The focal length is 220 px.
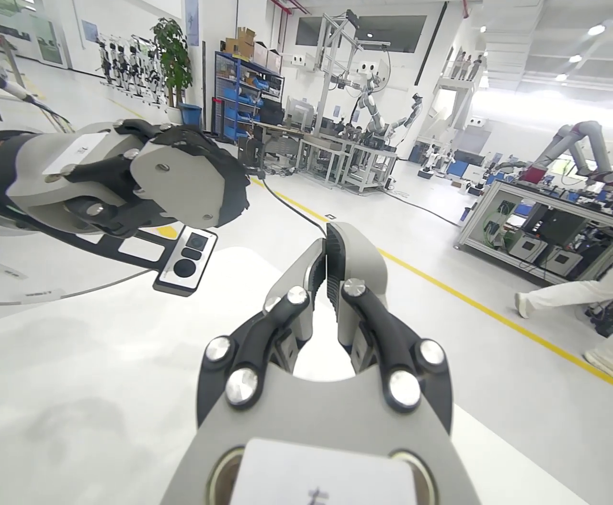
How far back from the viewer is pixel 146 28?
4685 mm

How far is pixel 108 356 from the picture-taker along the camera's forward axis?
306mm

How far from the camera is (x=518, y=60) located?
454.7cm

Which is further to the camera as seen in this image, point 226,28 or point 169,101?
point 169,101

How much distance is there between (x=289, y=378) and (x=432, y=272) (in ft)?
7.591

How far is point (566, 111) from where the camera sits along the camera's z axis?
4491 millimetres

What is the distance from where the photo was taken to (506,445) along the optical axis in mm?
334

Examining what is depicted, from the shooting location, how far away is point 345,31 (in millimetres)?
3740

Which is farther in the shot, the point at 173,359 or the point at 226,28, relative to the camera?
the point at 226,28

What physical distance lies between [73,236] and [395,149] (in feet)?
15.342

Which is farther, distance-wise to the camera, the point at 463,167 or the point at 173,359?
the point at 463,167

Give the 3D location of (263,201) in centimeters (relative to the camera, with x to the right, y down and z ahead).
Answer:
(-74.4, -42.2, 259.5)

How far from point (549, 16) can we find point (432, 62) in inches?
74.47

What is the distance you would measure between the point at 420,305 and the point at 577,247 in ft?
6.691

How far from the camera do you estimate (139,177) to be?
107 millimetres

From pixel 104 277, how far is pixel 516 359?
2481mm

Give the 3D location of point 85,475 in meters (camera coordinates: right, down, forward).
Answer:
(-0.243, 0.243, 0.211)

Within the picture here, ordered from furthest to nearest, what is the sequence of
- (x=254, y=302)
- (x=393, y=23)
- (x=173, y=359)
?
(x=393, y=23)
(x=254, y=302)
(x=173, y=359)

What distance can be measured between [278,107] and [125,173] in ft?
15.407

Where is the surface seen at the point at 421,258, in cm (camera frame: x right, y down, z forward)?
(103.5, 24.4, 228.8)

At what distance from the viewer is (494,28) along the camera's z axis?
4.203 meters

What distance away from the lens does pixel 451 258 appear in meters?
2.488

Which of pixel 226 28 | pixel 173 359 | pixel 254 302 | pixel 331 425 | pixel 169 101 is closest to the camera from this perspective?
pixel 331 425
